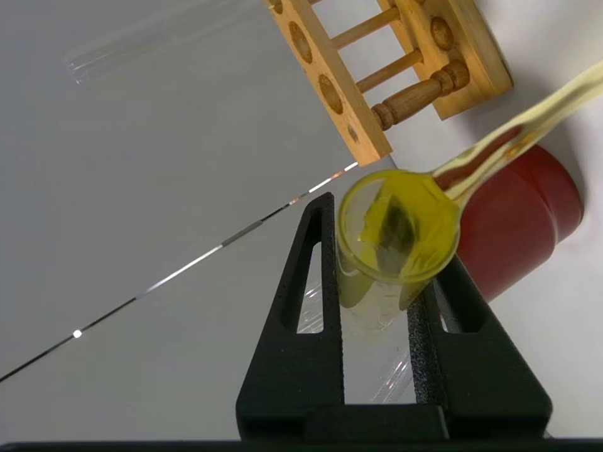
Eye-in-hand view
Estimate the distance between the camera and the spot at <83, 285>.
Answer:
39.0 centimetres
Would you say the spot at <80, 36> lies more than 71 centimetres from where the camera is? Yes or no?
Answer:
no
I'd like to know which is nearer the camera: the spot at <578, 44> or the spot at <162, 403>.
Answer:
the spot at <578, 44>
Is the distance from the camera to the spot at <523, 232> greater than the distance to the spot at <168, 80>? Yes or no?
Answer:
no
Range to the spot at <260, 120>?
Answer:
40.8 centimetres
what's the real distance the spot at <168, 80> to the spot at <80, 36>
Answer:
8.2 centimetres
